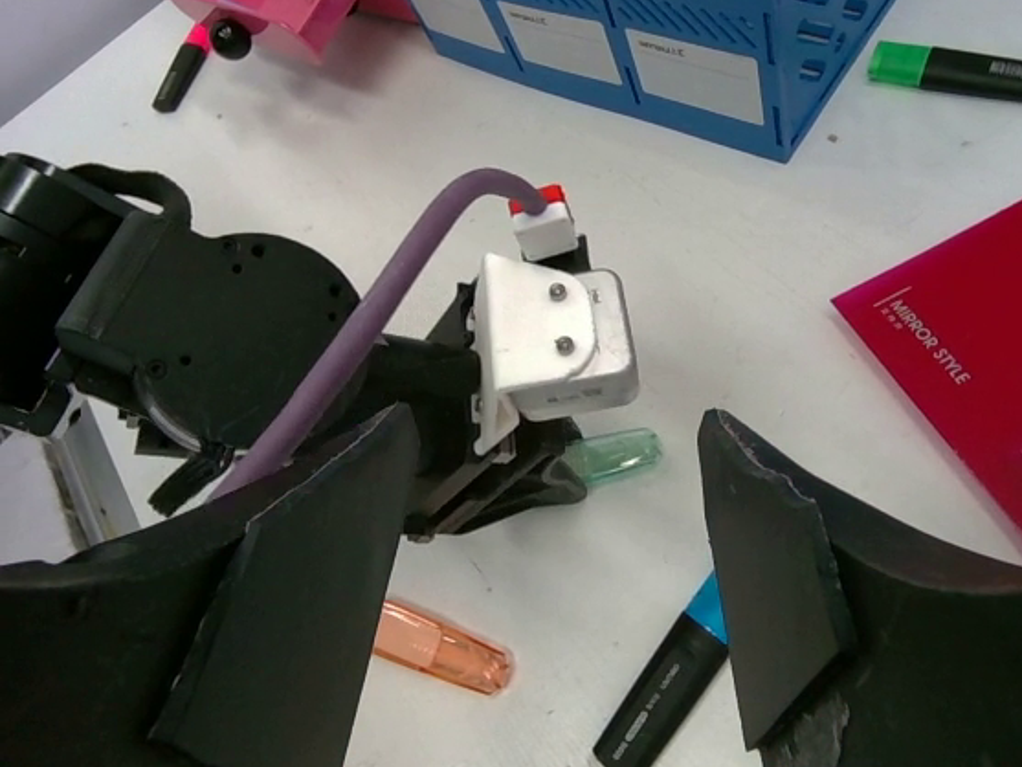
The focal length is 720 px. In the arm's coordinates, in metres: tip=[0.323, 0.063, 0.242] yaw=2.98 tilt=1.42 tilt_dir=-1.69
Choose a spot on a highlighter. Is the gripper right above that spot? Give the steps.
Highlighter: at (690, 655)
Spot straight below the gripper: (696, 611)
Gap right in the image ≈ -0.004 m
Gap up in the image ≈ -0.019 m
Image right, in the arm's axes = (cos(yaw), sin(yaw)) = (cos(2.98), sin(2.98)) = (-0.987, 0.161)
Image up, in the arm's axes = (-sin(yaw), cos(yaw)) = (-0.161, -0.987)
Move = gap right × image right + gap up × image up = -0.004 × (-0.987, 0.161) + (-0.019) × (-0.161, -0.987) = (0.007, 0.018) m
Goal = tip + move = (0.323, 0.063) + (0.007, 0.018) = (0.330, 0.081) m
Length of the move = √(0.007² + 0.018²) = 0.019 m
Lined up (within 0.02 m)? 0.019 < 0.02, so yes
